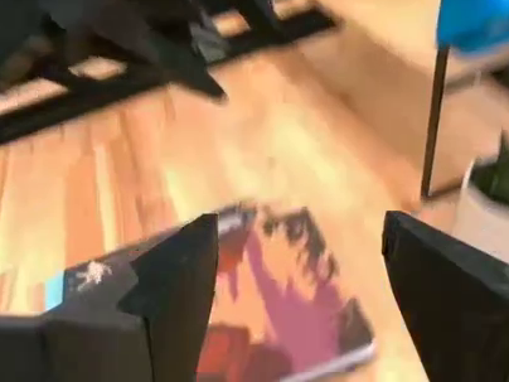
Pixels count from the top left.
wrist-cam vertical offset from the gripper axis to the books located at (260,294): Down by 18.1 centimeters
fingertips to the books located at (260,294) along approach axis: 19.6 centimeters
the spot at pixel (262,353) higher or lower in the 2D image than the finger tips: Lower
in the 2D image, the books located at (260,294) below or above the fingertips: Below
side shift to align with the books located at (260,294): Left by 1.2 centimeters
